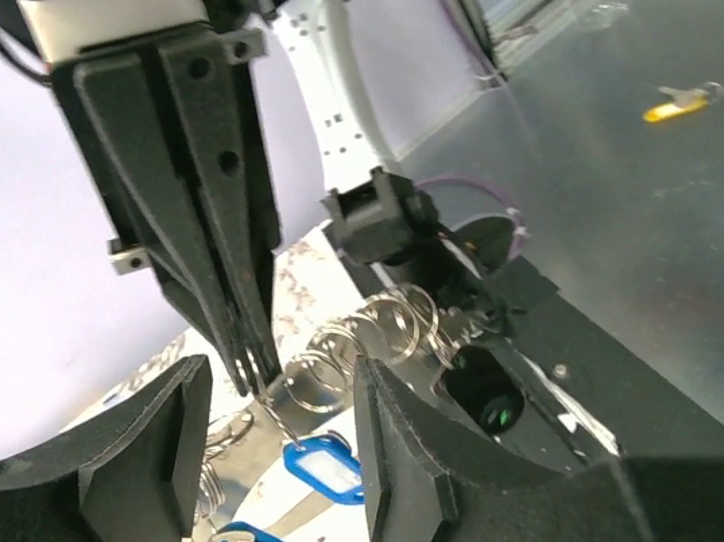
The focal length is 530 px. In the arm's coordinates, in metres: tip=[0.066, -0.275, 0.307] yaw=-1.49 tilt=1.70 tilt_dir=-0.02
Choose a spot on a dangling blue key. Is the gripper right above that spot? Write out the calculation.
Dangling blue key: pixel (320, 460)
Spot straight below the gripper: below the picture
Error right in the picture: about -0.018 m
Error up in the picture: about 0.001 m
Picture right, in the arm's axes = (cos(yaw), sin(yaw)) = (cos(-1.49), sin(-1.49)) = (0.081, -0.997)
Picture up, in the arm's axes = (-sin(yaw), cos(yaw)) = (0.997, 0.081)
Move = error right * picture right + error up * picture up = -0.018 * (0.081, -0.997) + 0.001 * (0.997, 0.081) = (0.000, 0.018) m
Target = tip + move = (0.066, -0.275) + (0.000, 0.018) = (0.066, -0.257) m
Length of the move = sqrt(0.000^2 + 0.018^2) = 0.018 m
Lined up (within 0.02 m)? 0.018 < 0.02, so yes
